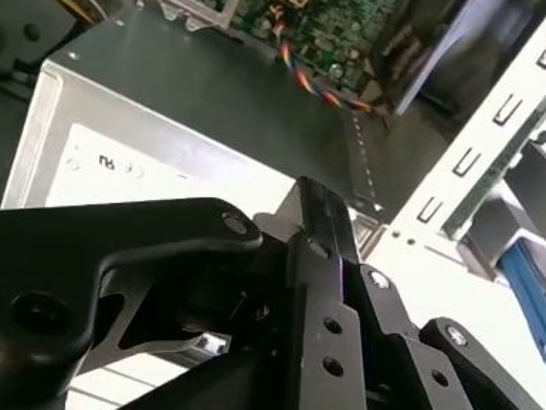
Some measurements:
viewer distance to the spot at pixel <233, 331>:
4.3 inches
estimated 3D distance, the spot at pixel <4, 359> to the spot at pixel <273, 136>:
7.5 inches
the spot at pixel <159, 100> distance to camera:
8.7 inches
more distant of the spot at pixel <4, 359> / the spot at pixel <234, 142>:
the spot at pixel <234, 142>
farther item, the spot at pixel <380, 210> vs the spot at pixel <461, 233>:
the spot at pixel <461, 233>
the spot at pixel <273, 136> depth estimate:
9.7 inches
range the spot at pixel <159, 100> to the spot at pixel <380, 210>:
3.9 inches
